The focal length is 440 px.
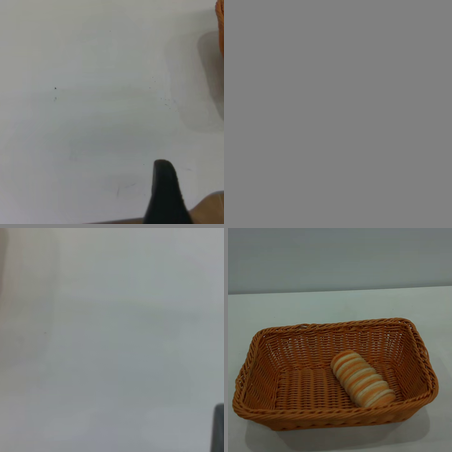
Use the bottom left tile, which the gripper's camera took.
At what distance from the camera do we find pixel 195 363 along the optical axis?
469 mm

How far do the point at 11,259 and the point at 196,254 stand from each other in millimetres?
227

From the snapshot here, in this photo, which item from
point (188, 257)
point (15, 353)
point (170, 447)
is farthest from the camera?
point (188, 257)

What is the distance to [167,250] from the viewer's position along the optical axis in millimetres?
545

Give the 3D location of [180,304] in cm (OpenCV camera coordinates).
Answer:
(8.0, -4.1, 50.5)

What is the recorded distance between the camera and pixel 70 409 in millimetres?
435

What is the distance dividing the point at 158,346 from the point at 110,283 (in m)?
0.098

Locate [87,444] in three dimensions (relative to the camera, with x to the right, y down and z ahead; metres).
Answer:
(-0.024, 0.099, 0.419)

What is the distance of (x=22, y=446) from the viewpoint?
41.5cm

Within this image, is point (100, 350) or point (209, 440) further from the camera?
point (100, 350)

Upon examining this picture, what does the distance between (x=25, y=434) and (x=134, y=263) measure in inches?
9.48

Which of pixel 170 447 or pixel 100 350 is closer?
pixel 170 447

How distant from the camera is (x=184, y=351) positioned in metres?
0.475

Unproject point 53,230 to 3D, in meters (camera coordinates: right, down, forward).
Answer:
(-0.074, -0.138, 0.548)

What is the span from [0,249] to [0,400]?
0.195 meters

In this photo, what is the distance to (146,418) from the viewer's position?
435 millimetres

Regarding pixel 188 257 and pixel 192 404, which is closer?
pixel 192 404

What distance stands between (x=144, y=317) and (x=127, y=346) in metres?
0.043

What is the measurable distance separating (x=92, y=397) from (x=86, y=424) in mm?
29

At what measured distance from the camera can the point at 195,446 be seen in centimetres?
42.5

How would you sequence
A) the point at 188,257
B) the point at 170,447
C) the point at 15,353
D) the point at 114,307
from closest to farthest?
the point at 170,447 < the point at 15,353 < the point at 114,307 < the point at 188,257

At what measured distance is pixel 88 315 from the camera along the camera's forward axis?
1.606 ft

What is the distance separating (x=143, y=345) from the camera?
18.72 inches
